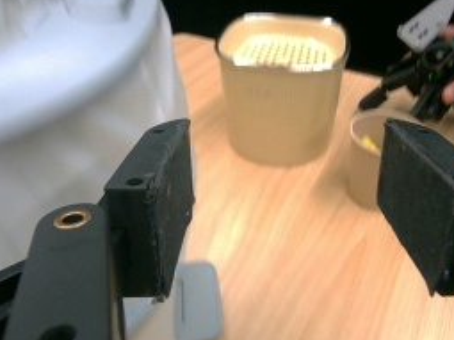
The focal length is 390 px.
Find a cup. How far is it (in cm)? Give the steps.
Pixel: (282, 50)
Opposite edges: (273, 165), (284, 15)
Size in pixels = sqrt((284 - 273)^2 + (165 - 15)^2) = 150 px
True size ≈ 18.8 cm
Depth = focal length * true size / size in pixels = 390 * 18.8 / 150 = 48.9 cm
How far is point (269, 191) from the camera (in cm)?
42.7
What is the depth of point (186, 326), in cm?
27.5
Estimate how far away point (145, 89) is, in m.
0.144
